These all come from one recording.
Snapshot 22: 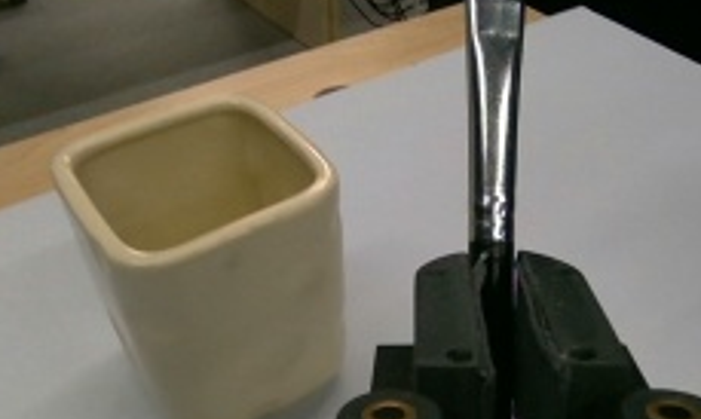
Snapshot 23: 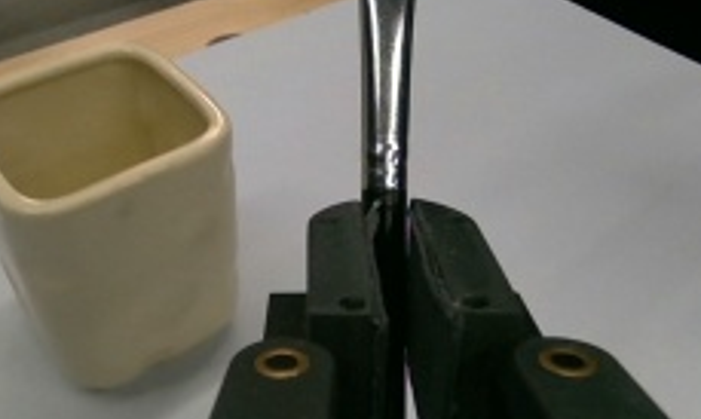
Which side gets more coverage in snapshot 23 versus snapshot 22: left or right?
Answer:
Right
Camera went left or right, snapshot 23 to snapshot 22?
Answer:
Left
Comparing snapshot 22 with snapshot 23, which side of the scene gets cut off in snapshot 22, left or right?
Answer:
Right
